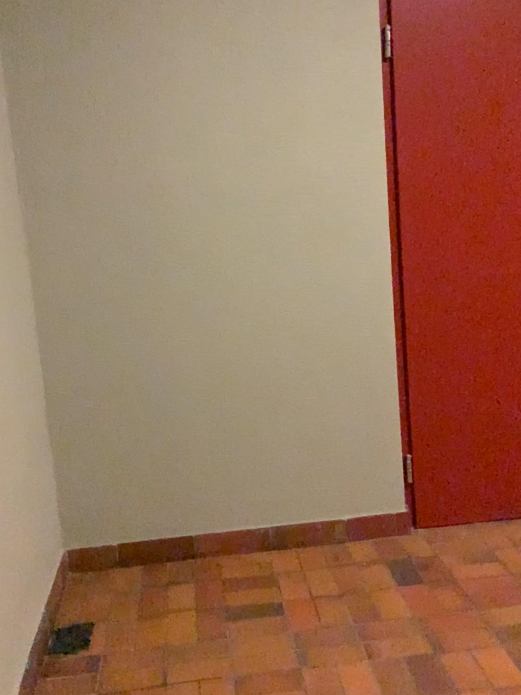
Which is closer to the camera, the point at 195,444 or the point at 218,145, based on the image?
the point at 218,145

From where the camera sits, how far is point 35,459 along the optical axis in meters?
2.81

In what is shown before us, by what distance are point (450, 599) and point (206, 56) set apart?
2.07 metres

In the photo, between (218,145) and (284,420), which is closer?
(218,145)

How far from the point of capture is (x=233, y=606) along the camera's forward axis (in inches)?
113

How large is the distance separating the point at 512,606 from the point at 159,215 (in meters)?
1.80

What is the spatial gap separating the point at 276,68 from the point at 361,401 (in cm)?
130

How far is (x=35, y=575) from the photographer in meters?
2.68

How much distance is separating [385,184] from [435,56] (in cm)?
51

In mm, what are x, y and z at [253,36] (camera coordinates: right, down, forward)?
(-26, -1121, 2924)

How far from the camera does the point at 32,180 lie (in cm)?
294

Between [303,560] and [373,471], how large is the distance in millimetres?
443

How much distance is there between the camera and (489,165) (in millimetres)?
3126

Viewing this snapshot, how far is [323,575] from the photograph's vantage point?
9.98ft

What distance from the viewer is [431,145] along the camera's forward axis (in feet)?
10.2

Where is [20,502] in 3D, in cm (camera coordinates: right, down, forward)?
(-73, 47, 252)

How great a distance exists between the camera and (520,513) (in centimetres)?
341

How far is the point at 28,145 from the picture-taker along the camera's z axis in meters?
2.92

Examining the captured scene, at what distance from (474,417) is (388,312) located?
1.85 feet

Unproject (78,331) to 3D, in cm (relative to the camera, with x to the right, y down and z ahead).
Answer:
(-68, -6, 306)
